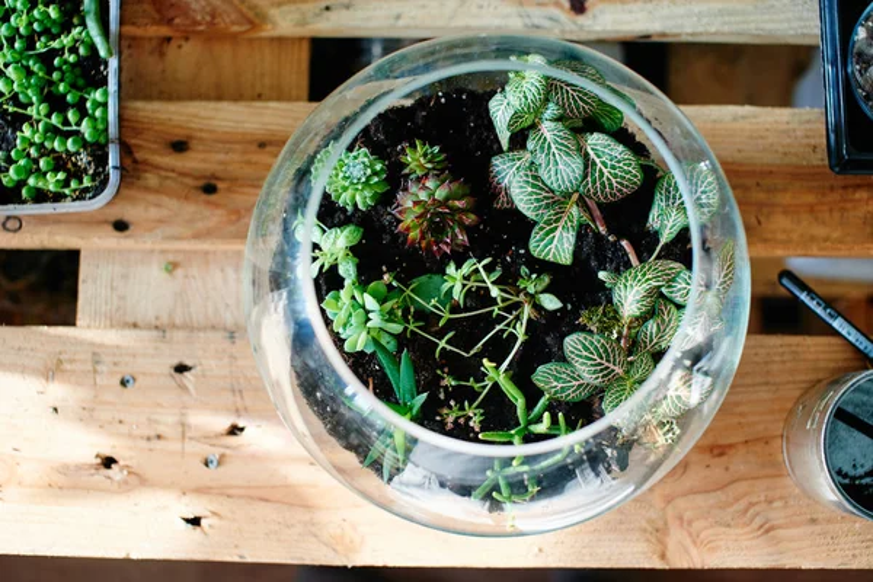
Input: The glass jar seen at column 445, row 459 — depth? Answer in cm.
Output: 62.8
Input: how far the glass bowl terrarium seen at column 498, row 285 from the glass jar seen at column 445, row 459
Answer in cm.
Output: 9.2
Input: What's the camera's distance to the spot at pixel column 715, row 60? Answer in cm.
Output: 84.5
Input: Along the viewing direction, how far away is the glass rim seen at column 498, row 69? Answer in cm.
Output: 62.6
Input: Let me know the depth of the spot at pixel column 204, row 412. Answer in cm.
Output: 76.6
Input: Could you estimate how far the glass bowl terrarium is from the camera? Answer in cm.
Output: 65.2
Input: Checking: how far is the spot at pixel column 99, row 419 from my camera right now? Answer in cm.
Output: 76.8
Input: From where this photo was taken, how far away is the spot at pixel column 761, row 73? Answer in cm.
Output: 85.8
